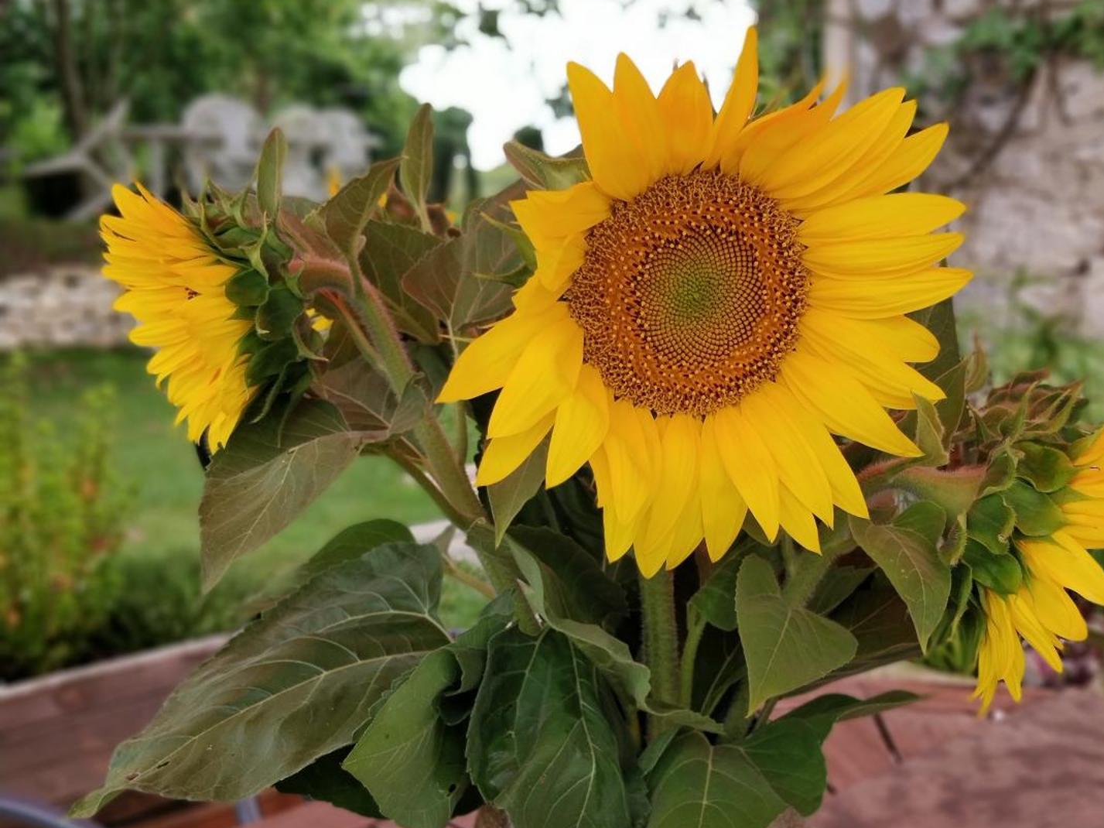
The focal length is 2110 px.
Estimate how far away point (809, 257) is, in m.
0.675
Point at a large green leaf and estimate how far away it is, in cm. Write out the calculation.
Position in the image: (286, 681)
Edges: (76, 814), (441, 569)
Apparent size = √((441 − 76)² + (814 − 569)²) = 440 px
Physical size ≈ 15.8 cm
Depth = focal length × physical size ÷ apparent size = 2110 × 15.8 ÷ 440 = 75.8 cm
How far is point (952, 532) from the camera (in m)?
0.689
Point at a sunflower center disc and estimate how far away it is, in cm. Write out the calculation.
Position in the image: (690, 292)
Edges: (616, 395), (761, 193)
Apparent size = √((761 − 616)² + (395 − 193)²) = 249 px
Physical size ≈ 7.9 cm
Depth = focal length × physical size ÷ apparent size = 2110 × 7.9 ÷ 249 = 66.9 cm
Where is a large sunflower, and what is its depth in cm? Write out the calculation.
Position in the image: (718, 309)
Edges: (597, 495), (885, 91)
Apparent size = √((885 − 597)² + (495 − 91)²) = 496 px
Physical size ≈ 15.6 cm
Depth = focal length × physical size ÷ apparent size = 2110 × 15.6 ÷ 496 = 66.4 cm
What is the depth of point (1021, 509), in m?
0.674
